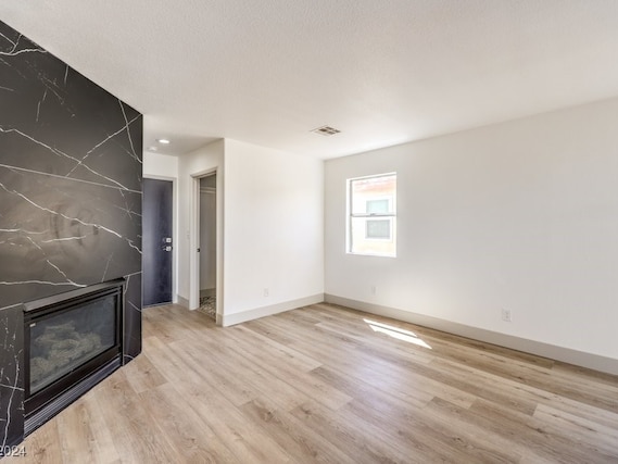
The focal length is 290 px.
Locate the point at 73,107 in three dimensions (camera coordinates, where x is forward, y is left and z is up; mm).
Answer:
(2254, 1801, 954)

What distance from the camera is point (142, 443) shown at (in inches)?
71.7

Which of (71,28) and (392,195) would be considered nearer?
(71,28)

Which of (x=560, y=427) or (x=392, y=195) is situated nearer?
(x=560, y=427)

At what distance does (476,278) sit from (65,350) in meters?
4.10

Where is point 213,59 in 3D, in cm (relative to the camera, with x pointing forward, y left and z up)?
(209, 68, 123)

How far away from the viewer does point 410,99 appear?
2.71 meters

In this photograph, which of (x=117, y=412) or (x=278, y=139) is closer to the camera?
(x=117, y=412)

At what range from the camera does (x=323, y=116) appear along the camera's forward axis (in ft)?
10.4

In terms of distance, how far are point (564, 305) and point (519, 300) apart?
1.22ft

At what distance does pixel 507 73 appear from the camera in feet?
7.39

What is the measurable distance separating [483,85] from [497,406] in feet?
8.38

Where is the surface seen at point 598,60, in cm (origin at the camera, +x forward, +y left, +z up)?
(206, -207, 122)

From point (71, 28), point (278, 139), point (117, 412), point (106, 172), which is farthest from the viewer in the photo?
point (278, 139)

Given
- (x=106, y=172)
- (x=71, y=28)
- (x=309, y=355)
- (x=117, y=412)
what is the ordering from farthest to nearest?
(x=309, y=355), (x=106, y=172), (x=117, y=412), (x=71, y=28)

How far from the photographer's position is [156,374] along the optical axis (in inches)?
106

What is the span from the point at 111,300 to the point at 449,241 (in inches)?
149

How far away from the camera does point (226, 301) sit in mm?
3925

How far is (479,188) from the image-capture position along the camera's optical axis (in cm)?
347

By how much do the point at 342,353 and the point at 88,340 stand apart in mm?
2350

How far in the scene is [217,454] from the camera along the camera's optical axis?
1.73 metres

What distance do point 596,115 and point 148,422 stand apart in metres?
4.59

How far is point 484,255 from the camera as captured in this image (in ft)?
11.3
